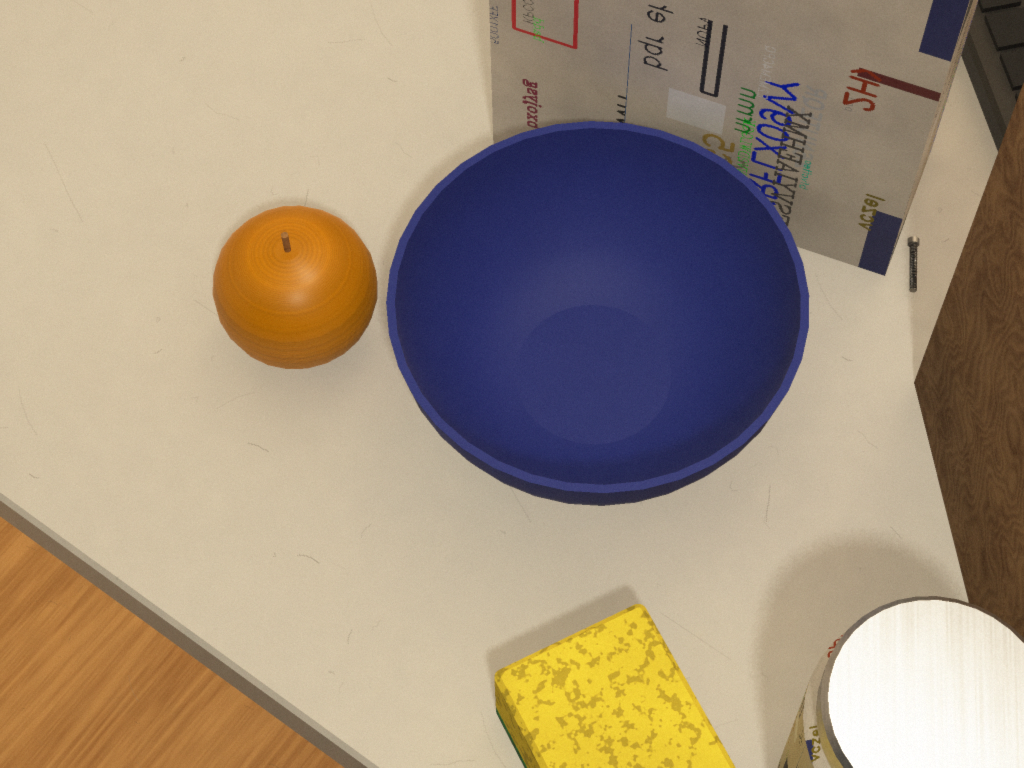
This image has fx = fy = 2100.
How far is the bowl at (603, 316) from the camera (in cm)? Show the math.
Real span ~ 14.6 cm
Edge pixels: (456, 168), (739, 452)
Span in the image = sqrt((739 - 456)**2 + (452 - 168)**2) = 401 px
Distance = focal length * real span / span in the image = 2100 * 14.6 / 401 = 76.5 cm
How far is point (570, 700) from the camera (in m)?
0.685
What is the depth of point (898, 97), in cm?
69.9
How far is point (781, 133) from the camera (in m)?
0.743
